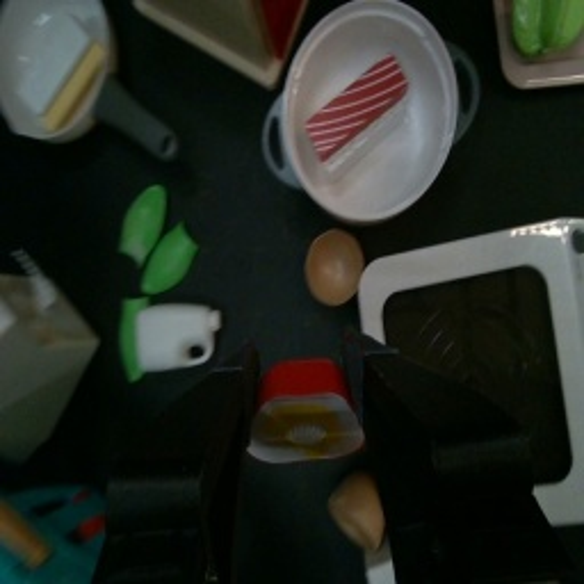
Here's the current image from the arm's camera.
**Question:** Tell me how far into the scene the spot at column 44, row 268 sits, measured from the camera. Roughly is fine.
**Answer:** approx. 32 cm

